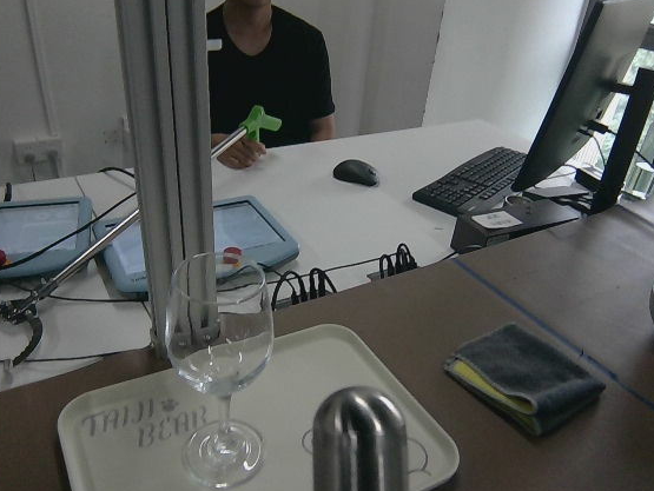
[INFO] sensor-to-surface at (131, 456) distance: 0.466 m
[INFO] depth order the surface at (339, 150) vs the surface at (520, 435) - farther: The surface at (339, 150)
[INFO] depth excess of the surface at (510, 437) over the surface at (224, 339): 0.148 m
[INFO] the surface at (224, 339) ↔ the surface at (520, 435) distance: 0.321 m
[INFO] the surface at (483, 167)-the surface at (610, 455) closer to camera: The surface at (610, 455)
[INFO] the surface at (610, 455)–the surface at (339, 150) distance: 1.043 m
